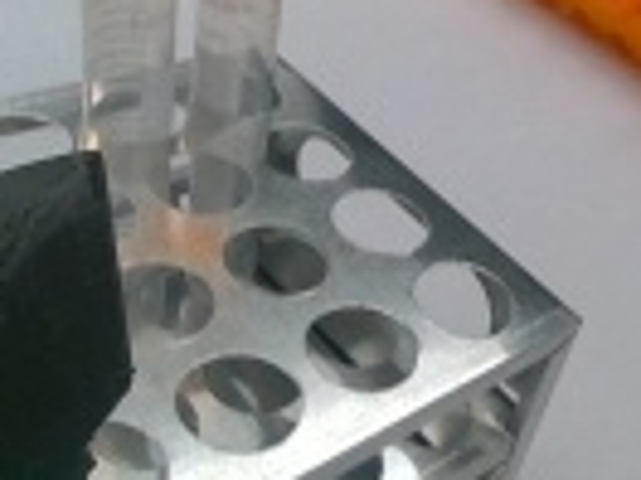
Relative to the camera, the point at (347, 99) sits at a depth of 0.37 m.
The point at (128, 409) sits 0.16 m from the camera.
By my estimate, the point at (279, 307) is 0.18 m from the camera.
Seen from the camera, the point at (546, 41) lies at a depth of 0.42 m.
In this photo, of the point at (46, 375) and the point at (322, 366), the more distant one is the point at (322, 366).
